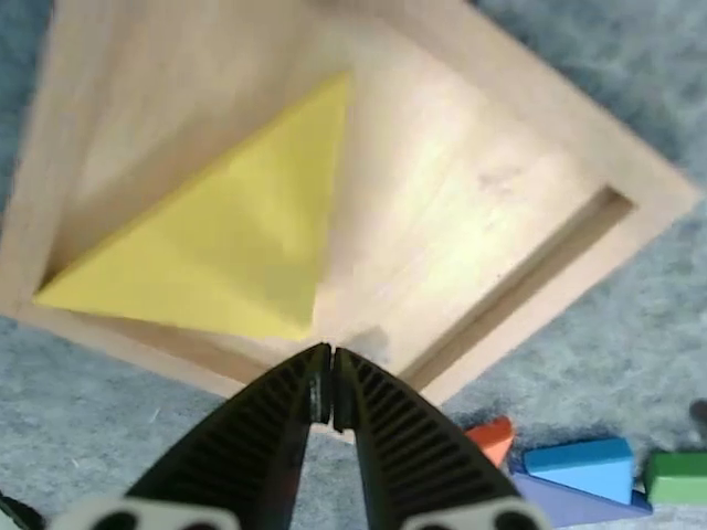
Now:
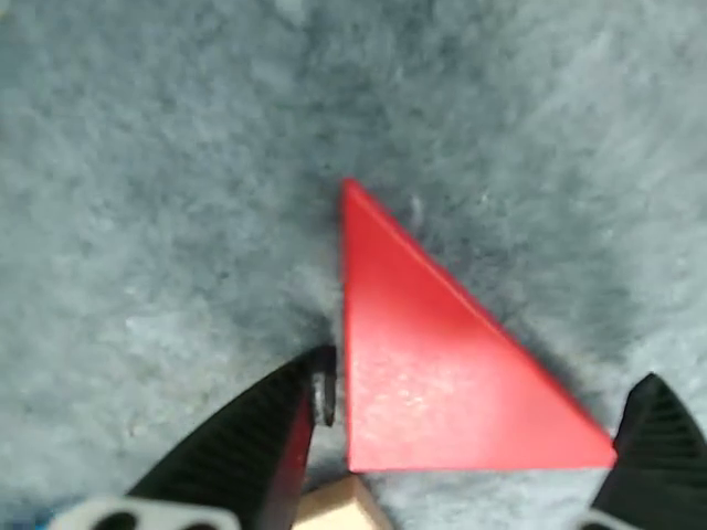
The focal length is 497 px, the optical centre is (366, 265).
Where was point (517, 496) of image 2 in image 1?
out of view
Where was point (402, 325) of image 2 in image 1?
out of view
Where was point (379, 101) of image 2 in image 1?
out of view
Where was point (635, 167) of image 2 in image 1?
out of view
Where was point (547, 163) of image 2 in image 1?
out of view
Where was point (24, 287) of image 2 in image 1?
[621, 300]
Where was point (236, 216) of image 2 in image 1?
out of view
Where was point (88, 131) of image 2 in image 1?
out of view
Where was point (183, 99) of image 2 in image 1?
out of view
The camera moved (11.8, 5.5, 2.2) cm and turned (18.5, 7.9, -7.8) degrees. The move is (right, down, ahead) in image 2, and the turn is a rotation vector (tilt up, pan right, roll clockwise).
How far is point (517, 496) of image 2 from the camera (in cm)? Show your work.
Match in image 1: out of view, so can't triangulate
Depth: about 13.3 cm
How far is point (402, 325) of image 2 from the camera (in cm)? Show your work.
Match in image 1: out of view, so can't triangulate
Depth: about 10.3 cm
